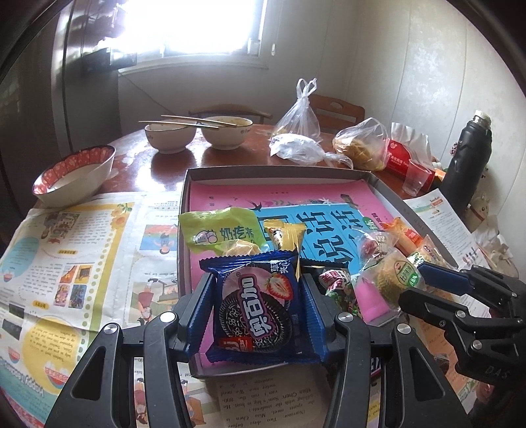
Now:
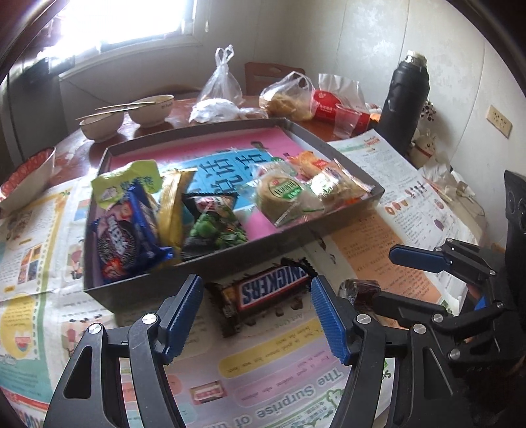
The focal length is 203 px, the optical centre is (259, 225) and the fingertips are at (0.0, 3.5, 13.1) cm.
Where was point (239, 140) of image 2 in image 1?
[328, 190]
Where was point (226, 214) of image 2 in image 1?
[349, 292]
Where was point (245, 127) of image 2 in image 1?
[333, 176]
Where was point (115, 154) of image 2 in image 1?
[194, 179]
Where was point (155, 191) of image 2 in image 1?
[257, 246]
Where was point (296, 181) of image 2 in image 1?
[411, 265]
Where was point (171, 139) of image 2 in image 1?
[260, 175]
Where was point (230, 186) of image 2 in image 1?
[333, 249]
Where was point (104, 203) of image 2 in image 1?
[199, 247]
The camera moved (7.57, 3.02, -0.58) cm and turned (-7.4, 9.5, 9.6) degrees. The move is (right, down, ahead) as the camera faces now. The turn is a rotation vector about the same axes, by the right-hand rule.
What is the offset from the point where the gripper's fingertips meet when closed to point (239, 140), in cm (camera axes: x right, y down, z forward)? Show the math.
Same point in image 1: (328, 190)
Lens distortion: too large to triangulate
Depth ~ 30.2 cm
Right of the camera ~ -3.2 cm
Down from the camera ~ -13.4 cm
From the fingertips = (right, down, depth) - fingertips = (-3.2, -13.4, 30.2) - (0.0, 3.5, 13.1) = (-3.2, -16.9, 17.1) cm
Between the fingers? no
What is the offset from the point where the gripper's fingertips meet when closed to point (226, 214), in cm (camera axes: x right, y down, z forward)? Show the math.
Same point in image 1: (349, 292)
Lens distortion: too large to triangulate
Depth ~ 15.7 cm
Right of the camera = (x - centre x) * depth / focal length = (226 - 259) * 15.7 / 203 = -2.6 cm
Down from the camera = (y - centre y) * depth / focal length = (214 - 225) * 15.7 / 203 = -0.9 cm
From the fingertips = (right, down, depth) - fingertips = (-2.6, -0.9, 15.7) - (0.0, 3.5, 13.1) = (-2.6, -4.4, 2.6) cm
Between the fingers? no
